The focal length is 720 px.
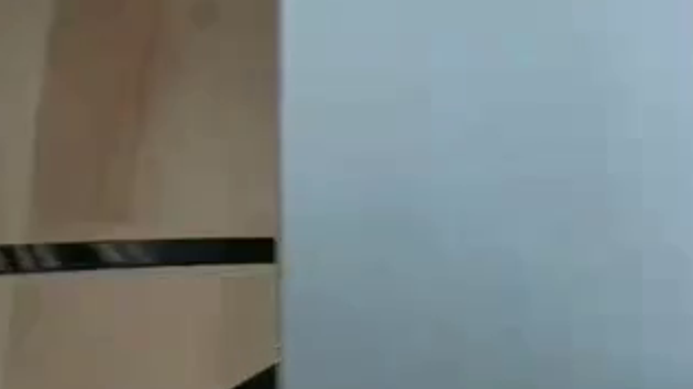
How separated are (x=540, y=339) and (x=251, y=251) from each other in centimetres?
12.9

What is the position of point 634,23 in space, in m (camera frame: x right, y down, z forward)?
(0.035, -0.021, 0.084)

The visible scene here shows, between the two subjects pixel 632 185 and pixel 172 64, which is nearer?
pixel 632 185

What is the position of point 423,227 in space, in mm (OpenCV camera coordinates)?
(9, 4, 81)

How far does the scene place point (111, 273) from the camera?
19.9 centimetres

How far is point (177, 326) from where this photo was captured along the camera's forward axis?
7.63 inches

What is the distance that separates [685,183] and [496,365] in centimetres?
3.2

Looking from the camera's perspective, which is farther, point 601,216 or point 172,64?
point 172,64

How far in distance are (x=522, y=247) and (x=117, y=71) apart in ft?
0.54

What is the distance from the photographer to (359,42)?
0.09m

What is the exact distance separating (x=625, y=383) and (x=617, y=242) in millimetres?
16

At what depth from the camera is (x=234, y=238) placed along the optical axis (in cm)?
20.0

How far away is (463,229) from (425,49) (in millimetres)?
22

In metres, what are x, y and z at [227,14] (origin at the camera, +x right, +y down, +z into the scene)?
(-0.033, -0.052, 0.219)

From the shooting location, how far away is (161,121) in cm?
21.1

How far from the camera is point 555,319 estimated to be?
0.258 feet

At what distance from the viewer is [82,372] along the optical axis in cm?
19.2

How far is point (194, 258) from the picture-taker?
7.83 inches

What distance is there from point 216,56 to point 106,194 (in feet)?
0.16

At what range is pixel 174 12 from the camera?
0.22 m

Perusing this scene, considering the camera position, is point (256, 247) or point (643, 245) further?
point (256, 247)
